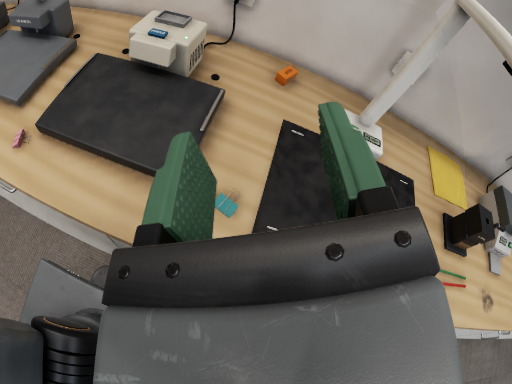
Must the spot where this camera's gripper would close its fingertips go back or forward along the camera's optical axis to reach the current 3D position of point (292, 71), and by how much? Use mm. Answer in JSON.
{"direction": "forward", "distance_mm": 521}

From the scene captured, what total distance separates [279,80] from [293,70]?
0.052m

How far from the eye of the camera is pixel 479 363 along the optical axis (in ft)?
4.479

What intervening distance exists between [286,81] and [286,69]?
38 millimetres

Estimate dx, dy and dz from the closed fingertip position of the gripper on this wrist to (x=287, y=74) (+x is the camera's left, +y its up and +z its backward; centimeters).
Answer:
(-7.9, 28.1, -50.9)

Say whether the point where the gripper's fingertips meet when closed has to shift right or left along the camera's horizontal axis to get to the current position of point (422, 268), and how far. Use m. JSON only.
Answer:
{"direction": "right", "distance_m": 0.037}

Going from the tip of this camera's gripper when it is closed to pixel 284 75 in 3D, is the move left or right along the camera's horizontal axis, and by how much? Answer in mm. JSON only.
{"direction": "right", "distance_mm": 70}

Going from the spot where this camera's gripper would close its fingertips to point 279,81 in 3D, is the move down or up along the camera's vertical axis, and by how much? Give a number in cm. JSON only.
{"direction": "up", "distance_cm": 26.5}

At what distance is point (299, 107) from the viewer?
63.9 centimetres

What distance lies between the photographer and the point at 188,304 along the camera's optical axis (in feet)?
0.203

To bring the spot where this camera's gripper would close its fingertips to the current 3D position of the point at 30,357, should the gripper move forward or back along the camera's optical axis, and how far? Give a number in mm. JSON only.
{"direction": "forward", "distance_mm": 61}

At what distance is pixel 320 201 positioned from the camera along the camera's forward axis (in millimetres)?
533

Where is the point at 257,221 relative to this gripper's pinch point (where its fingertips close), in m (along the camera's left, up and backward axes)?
(0.000, -0.076, -0.350)

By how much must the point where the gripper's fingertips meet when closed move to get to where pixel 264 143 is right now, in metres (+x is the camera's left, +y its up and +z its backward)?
(-0.015, 0.081, -0.432)

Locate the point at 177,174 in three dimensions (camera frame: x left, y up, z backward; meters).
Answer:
(0.031, 0.007, -0.103)

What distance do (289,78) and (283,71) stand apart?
24mm

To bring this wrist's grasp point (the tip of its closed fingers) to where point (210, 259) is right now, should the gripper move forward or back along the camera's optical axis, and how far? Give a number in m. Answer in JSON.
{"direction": "back", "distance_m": 0.061}

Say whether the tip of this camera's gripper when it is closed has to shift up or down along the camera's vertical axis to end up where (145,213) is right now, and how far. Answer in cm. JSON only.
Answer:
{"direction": "down", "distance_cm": 3.1}

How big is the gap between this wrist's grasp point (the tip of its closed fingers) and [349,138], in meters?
0.049

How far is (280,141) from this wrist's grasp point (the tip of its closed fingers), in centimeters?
45.2
